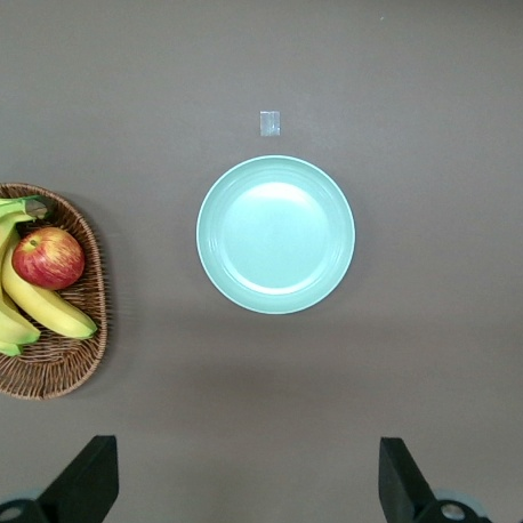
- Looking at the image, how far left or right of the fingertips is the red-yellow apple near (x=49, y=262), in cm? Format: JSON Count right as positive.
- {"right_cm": -25.3}
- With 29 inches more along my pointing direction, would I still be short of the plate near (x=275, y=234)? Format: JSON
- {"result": false}
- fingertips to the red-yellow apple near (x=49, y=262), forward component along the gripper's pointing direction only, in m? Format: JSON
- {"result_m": 0.348}
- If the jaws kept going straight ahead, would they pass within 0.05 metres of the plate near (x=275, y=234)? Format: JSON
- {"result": false}
